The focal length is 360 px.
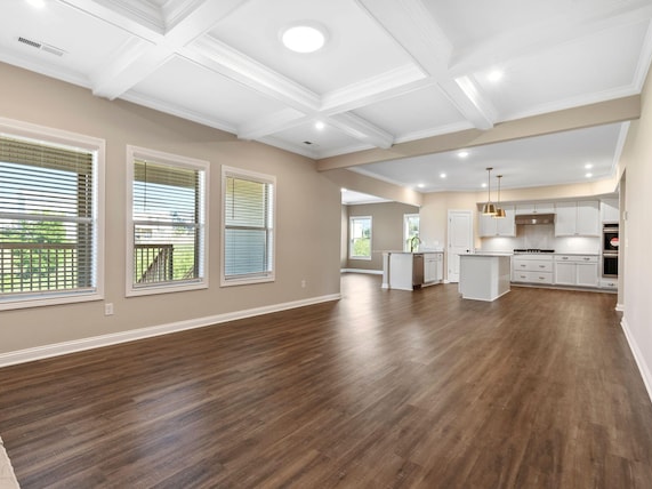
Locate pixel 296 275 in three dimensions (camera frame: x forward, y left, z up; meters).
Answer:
(6.15, 0.52, -0.54)

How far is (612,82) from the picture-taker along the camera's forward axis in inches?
138

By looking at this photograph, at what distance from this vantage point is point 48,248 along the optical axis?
3.42 meters

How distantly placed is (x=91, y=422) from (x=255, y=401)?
3.29 feet

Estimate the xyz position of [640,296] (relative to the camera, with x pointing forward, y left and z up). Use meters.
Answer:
(3.44, -2.99, -0.50)

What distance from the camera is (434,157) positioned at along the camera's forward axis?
21.0 ft

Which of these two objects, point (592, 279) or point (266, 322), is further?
point (592, 279)

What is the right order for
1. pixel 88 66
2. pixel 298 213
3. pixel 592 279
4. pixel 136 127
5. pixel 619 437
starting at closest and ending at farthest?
pixel 619 437 → pixel 88 66 → pixel 136 127 → pixel 298 213 → pixel 592 279

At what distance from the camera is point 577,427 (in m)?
2.22

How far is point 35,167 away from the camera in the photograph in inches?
131

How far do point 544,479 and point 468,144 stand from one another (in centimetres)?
386

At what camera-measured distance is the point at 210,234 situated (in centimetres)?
479

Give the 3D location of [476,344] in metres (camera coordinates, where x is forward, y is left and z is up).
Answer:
(4.00, -1.68, -1.12)

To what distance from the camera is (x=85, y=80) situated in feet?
11.5

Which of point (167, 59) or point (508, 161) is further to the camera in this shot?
point (508, 161)

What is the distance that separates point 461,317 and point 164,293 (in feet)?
13.8

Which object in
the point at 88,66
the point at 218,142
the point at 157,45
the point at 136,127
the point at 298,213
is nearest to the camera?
the point at 157,45

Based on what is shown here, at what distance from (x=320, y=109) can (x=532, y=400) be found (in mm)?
3377

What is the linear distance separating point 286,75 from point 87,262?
280cm

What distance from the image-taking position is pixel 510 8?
8.12ft

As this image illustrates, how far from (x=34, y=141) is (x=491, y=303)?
7.12m

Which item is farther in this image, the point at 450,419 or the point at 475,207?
the point at 475,207

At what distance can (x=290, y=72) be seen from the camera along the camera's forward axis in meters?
3.44
